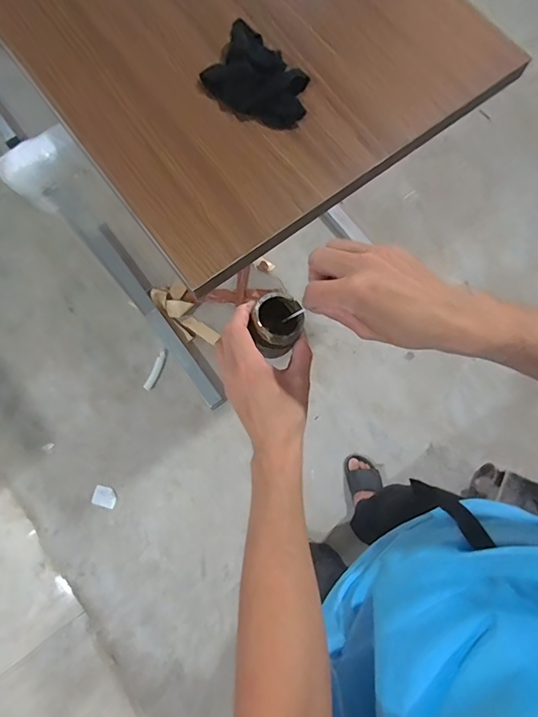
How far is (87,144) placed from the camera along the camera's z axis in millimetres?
674

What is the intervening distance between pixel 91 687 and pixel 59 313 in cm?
119.2

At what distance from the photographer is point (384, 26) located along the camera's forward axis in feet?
2.402

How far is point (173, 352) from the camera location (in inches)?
57.97

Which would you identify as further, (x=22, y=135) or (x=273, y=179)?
(x=22, y=135)

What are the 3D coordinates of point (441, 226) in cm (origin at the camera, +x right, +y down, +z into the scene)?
(66.2, -50.5, 162.1)

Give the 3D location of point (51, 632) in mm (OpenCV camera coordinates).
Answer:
(-646, 812, 1256)

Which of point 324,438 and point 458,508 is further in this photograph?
point 324,438

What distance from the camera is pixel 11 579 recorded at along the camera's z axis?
1.289m

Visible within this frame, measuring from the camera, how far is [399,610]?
36.8cm

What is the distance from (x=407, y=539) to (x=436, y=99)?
685 mm

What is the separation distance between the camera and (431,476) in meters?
1.385

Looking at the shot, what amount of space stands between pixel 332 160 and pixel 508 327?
1.486 feet

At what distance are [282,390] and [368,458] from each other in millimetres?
1099

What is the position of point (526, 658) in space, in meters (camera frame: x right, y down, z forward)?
(0.155, 0.180, 0.255)

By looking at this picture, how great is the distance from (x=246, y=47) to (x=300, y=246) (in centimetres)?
93.6

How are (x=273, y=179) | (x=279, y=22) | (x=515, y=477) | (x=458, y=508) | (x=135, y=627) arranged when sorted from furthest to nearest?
(x=135, y=627)
(x=515, y=477)
(x=279, y=22)
(x=273, y=179)
(x=458, y=508)

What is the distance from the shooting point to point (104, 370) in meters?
1.476

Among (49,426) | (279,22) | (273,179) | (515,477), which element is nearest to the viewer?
(273,179)

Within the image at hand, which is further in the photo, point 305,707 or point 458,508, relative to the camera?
point 458,508

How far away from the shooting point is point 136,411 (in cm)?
139.8

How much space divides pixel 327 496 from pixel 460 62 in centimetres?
117.1

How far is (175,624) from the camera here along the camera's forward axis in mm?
1313
